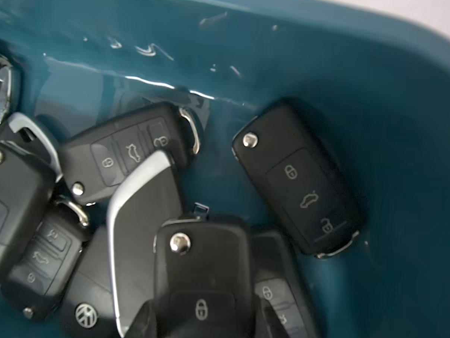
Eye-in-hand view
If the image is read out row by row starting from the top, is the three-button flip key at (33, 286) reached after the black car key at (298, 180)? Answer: yes
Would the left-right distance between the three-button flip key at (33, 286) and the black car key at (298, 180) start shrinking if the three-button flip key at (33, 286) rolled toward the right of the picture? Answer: yes
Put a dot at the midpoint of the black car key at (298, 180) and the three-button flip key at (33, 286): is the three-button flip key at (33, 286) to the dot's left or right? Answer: left
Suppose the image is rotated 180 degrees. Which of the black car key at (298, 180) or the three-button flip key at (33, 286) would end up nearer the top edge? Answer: the three-button flip key
